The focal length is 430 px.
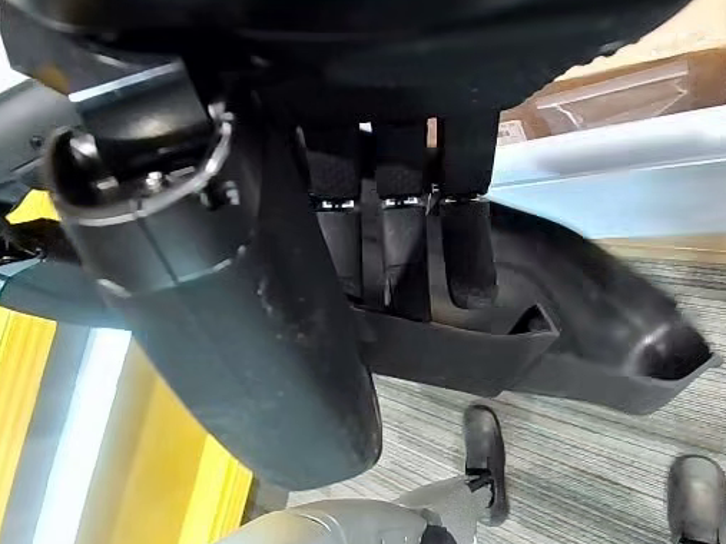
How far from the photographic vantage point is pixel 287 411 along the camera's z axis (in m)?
0.07

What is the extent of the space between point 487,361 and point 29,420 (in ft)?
1.84

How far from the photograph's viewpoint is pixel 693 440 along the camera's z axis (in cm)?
55.9

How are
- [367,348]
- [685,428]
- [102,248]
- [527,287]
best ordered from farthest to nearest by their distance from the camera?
1. [685,428]
2. [527,287]
3. [367,348]
4. [102,248]

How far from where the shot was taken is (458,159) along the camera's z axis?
0.388ft

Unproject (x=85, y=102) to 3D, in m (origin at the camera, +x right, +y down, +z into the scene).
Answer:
(-0.034, -0.021, 0.052)

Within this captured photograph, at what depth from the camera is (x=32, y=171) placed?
0.509ft

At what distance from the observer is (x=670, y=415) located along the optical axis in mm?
578

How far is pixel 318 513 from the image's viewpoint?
1.062 feet

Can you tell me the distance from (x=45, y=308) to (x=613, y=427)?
677 mm

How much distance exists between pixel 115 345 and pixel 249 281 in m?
0.84

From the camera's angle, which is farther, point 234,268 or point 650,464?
point 650,464

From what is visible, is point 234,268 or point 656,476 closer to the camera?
point 234,268

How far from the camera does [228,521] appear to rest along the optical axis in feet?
2.33

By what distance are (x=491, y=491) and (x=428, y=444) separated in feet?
0.41

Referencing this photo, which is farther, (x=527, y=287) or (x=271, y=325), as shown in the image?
(x=527, y=287)

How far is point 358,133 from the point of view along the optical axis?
0.11 meters

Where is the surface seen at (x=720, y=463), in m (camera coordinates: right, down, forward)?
(0.439, 0.235, 0.540)

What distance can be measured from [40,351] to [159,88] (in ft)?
1.85

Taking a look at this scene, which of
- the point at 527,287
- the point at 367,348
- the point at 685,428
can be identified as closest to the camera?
the point at 367,348

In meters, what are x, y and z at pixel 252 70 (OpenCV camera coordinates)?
(-0.015, -0.027, 0.058)

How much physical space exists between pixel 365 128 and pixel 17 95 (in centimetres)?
11.7

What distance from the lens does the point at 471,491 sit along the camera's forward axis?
606mm
